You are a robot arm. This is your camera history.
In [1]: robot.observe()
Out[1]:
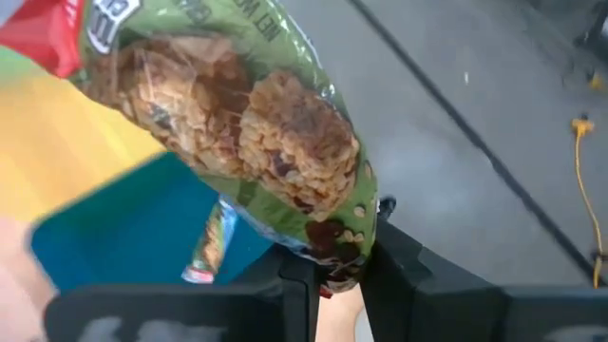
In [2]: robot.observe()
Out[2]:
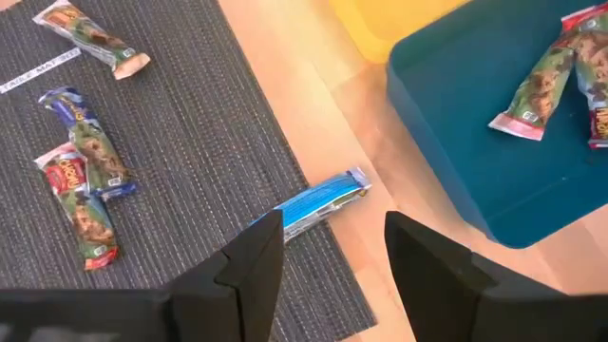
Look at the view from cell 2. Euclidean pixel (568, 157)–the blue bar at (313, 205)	24 cm
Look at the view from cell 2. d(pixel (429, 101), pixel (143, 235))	32 cm
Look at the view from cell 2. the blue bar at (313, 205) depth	27 cm
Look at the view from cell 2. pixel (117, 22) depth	33 cm
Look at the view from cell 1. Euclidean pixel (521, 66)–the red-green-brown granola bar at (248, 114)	252 cm
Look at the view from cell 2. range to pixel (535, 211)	27 cm
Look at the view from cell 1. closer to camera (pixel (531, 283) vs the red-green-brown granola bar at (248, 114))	The red-green-brown granola bar at (248, 114)
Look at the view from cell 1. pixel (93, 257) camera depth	29 cm
